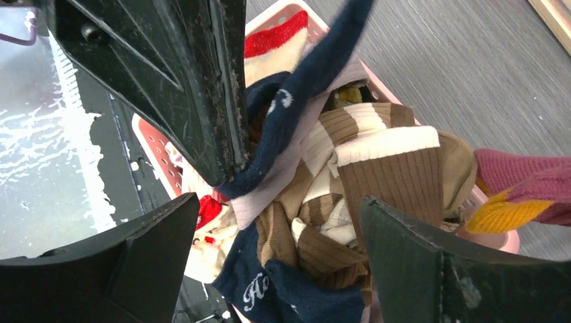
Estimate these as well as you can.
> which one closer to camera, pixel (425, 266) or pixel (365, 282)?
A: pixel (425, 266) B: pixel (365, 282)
A
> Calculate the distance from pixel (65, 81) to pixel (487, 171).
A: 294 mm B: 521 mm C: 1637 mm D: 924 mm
B
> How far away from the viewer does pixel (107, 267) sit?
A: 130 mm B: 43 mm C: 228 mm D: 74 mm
D
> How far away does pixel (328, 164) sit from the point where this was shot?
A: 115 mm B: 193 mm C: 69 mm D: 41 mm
B
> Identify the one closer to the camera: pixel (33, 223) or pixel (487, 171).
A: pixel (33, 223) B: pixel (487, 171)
B
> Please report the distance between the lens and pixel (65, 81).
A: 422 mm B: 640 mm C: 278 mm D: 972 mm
A
